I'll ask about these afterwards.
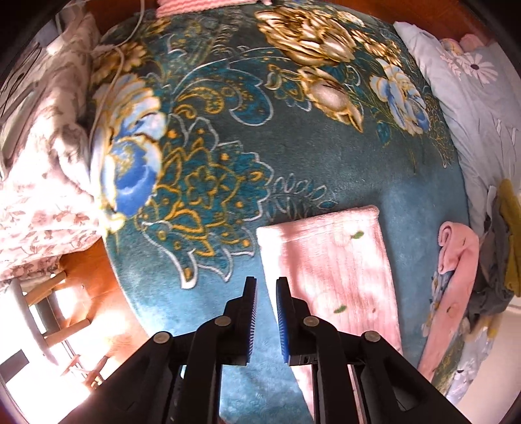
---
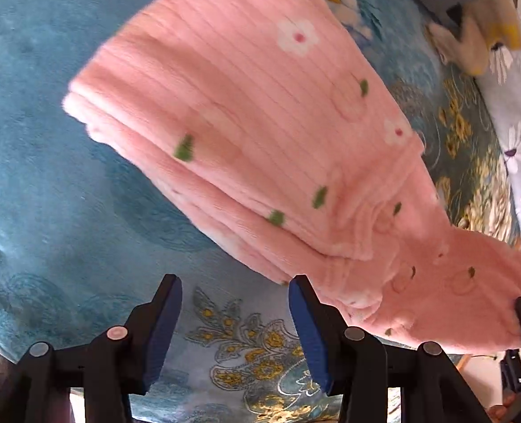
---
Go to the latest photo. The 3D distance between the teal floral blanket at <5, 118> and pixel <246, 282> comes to twenty-six centimetres.
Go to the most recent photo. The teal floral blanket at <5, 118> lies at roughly fourteen centimetres from the camera.
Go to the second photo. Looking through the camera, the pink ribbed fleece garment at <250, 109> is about seventeen centimetres away.
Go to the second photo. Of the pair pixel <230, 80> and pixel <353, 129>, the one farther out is pixel <353, 129>.
